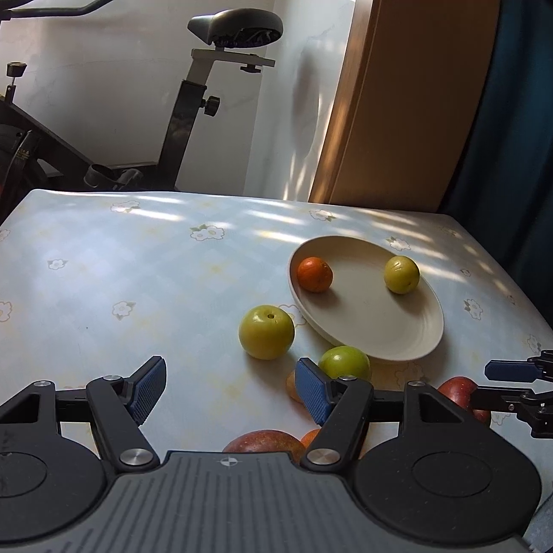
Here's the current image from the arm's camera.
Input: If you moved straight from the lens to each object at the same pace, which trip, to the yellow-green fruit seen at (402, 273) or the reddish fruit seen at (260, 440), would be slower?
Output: the yellow-green fruit
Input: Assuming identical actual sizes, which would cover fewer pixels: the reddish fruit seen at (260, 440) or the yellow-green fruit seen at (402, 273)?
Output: the yellow-green fruit
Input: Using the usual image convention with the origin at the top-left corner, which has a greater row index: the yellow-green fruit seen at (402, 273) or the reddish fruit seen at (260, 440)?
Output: the reddish fruit
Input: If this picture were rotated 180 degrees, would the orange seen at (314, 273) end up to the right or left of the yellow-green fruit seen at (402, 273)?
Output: right
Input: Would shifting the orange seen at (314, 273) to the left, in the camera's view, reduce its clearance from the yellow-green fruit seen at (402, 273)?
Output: no
